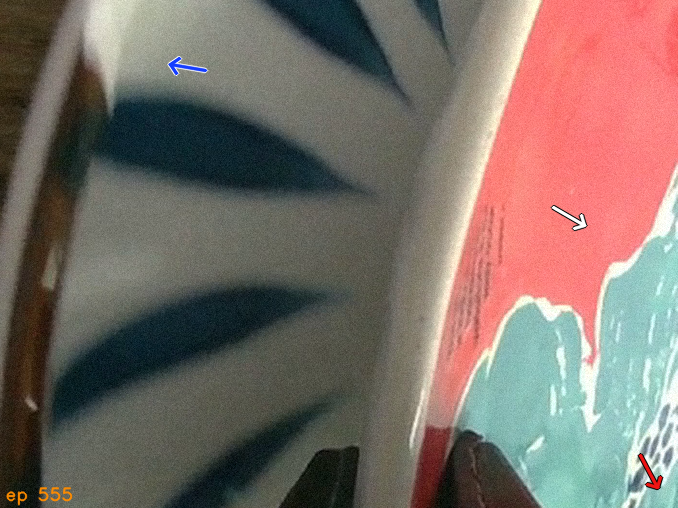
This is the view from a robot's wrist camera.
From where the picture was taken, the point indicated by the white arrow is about 13.9 centimetres away.
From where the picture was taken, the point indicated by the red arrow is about 20.1 centimetres away.
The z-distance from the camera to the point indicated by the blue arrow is 8.4 centimetres.
